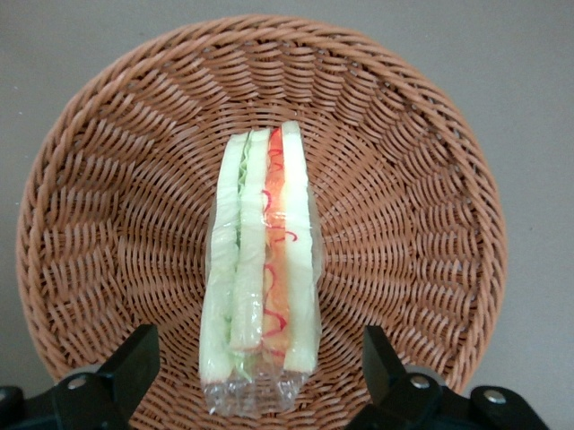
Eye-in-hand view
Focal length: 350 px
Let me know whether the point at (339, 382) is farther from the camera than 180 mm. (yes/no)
Yes.
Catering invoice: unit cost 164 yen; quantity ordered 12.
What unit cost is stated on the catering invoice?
The stated unit cost is 164 yen.
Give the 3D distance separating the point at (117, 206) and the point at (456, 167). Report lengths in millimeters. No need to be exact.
225 mm.
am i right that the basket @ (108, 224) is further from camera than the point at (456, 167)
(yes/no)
Yes.
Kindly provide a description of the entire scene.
A round brown wicker basket stands on a plain grey surface and is viewed from above. Inside it lies a transparently wrapped sandwich with white bread and green, orange and red fillings. Two black gripper fingers extend into view from the bottom corners.
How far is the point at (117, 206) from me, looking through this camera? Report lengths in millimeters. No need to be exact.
246 mm.
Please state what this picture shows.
The picture shows a sandwich in clear wrapping lying in a round woven basket, with two black gripper fingers at the lower edge.
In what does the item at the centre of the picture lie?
It lies in a round woven basket.
